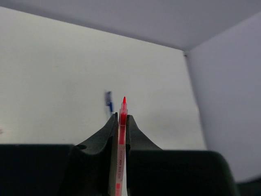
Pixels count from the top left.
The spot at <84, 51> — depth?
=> approx. 49.3 centimetres
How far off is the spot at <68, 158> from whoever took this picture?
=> approx. 3.3 centimetres
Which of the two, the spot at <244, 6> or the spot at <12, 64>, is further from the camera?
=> the spot at <244, 6>
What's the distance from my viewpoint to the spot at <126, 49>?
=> approx. 59.5 centimetres
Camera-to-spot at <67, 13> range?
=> approx. 45.8 centimetres
